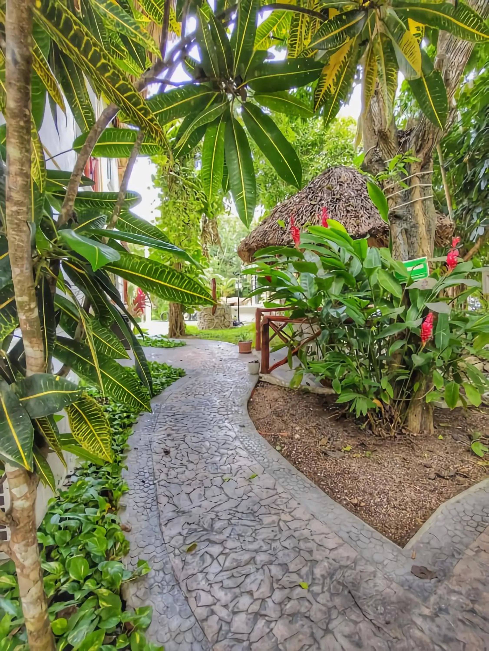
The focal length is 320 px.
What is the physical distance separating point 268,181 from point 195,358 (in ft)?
11.1

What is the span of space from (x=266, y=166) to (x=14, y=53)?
5315 millimetres

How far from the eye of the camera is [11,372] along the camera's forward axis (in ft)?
2.10

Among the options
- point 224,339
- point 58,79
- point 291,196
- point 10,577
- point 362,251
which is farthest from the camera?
point 224,339

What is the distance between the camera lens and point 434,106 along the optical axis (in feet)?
2.87

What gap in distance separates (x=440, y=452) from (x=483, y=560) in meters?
0.72

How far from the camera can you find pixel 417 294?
1.71m

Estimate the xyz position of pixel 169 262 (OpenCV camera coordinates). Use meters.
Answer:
(-1.12, -0.94, 4.69)

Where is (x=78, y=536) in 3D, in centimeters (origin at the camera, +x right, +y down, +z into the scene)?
(-65, 82, 123)

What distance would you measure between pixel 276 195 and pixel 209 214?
5.05ft

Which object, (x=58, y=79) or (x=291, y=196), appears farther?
(x=291, y=196)

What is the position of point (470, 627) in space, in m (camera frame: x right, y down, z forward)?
(0.65, 0.87, 0.91)

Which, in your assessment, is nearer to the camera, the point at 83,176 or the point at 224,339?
the point at 83,176

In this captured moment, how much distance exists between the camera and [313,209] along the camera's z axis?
378 centimetres

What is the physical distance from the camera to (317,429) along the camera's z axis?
6.95 feet

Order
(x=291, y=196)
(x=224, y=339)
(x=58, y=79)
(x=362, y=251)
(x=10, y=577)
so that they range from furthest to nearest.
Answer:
(x=224, y=339)
(x=291, y=196)
(x=362, y=251)
(x=10, y=577)
(x=58, y=79)

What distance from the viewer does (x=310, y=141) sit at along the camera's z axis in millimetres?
5504

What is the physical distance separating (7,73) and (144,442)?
6.57 feet

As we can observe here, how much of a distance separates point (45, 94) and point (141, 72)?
0.84ft

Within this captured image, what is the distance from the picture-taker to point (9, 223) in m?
0.50

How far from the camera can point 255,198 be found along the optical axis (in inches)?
36.2

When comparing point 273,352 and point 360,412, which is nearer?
point 360,412

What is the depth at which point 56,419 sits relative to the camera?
0.87 metres
